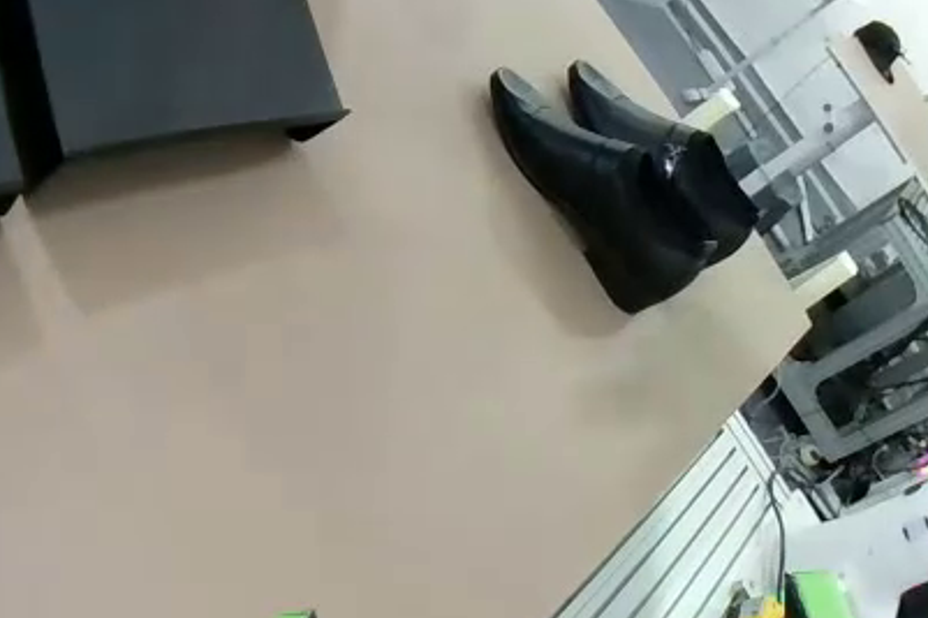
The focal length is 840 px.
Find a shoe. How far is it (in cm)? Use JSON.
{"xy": [646, 244], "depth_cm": 73.9}
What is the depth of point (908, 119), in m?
2.51
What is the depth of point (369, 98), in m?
0.66
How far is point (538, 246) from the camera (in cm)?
73.5
